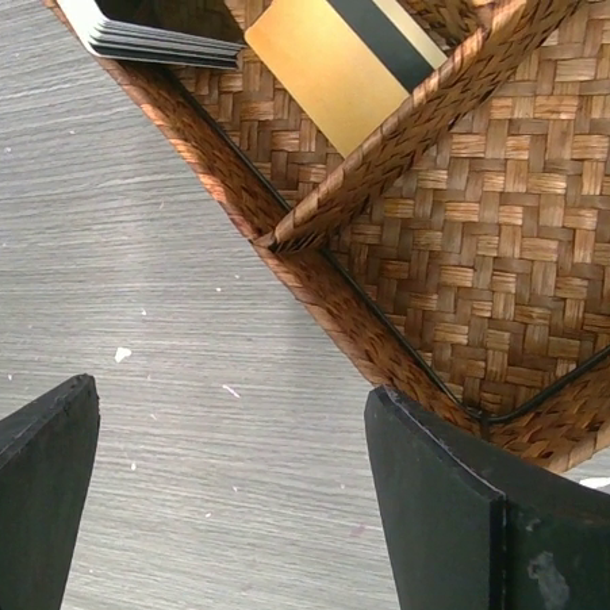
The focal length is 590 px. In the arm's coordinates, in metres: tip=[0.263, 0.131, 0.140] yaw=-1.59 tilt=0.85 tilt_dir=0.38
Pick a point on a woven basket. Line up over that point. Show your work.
Woven basket: pixel (547, 203)
Going straight down, the gripper lands at: (350, 334)
Error right in the picture ~ 0.077 m
Error up in the picture ~ 0.055 m
Picture right, in the arm's axes = (cos(yaw), sin(yaw)) = (cos(-1.59), sin(-1.59)) = (-0.019, -1.000)
Picture up, in the arm's axes = (-sin(yaw), cos(yaw)) = (1.000, -0.019)
Move = error right * picture right + error up * picture up = 0.077 * (-0.019, -1.000) + 0.055 * (1.000, -0.019) = (0.054, -0.078) m
Goal = tip + move = (0.263, 0.131) + (0.054, -0.078) = (0.317, 0.053) m
Distance to move = sqrt(0.054**2 + (-0.078)**2) = 0.095 m
Lined up before the move (within 0.02 m)? 0.095 >= 0.02, so no
